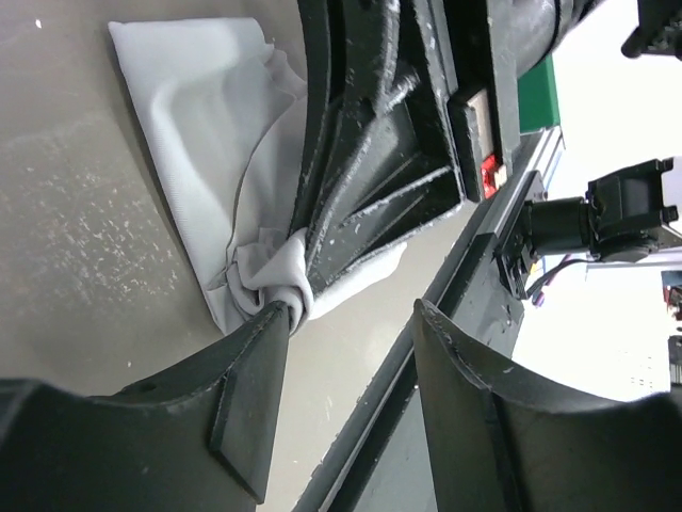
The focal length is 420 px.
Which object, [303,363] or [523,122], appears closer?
[303,363]

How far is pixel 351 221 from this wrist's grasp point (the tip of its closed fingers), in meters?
0.037

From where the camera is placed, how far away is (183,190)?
16.0 centimetres

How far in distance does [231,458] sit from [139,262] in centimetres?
9.1

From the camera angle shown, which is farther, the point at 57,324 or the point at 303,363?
the point at 303,363

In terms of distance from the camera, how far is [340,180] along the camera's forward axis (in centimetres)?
15.2

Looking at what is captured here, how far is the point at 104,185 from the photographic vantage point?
13.9 centimetres

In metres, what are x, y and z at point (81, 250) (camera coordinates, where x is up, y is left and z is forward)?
(0.002, 0.085, 0.132)

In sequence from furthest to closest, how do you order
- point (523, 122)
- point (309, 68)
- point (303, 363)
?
1. point (523, 122)
2. point (303, 363)
3. point (309, 68)

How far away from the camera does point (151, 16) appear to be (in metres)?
0.155

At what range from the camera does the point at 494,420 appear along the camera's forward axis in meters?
0.063

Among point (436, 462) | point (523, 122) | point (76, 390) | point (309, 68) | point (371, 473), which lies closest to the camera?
point (436, 462)

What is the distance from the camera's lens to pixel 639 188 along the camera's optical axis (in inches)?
15.02

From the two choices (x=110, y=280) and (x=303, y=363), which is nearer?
(x=110, y=280)

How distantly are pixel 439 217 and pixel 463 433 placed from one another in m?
0.110

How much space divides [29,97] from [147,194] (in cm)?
4.3

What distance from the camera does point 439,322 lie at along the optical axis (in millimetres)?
119

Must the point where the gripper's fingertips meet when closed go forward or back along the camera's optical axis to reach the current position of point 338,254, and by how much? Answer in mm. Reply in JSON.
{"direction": "forward", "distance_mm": 22}

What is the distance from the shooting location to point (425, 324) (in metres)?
0.121

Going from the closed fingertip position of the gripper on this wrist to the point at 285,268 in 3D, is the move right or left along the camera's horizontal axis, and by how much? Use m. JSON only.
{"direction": "left", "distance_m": 0.024}

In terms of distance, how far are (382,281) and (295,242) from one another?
110 millimetres

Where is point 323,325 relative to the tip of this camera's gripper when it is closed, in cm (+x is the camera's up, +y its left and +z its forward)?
(-1.7, 1.3, 7.0)

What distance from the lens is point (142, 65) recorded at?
0.492 feet

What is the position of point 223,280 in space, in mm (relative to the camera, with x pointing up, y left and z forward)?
(-10, 51, 171)

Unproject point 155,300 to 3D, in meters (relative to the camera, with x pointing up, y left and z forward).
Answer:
(-0.016, 0.069, 0.150)

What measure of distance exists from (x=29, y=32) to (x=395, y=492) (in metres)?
0.281

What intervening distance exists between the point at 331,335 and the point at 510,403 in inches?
6.66
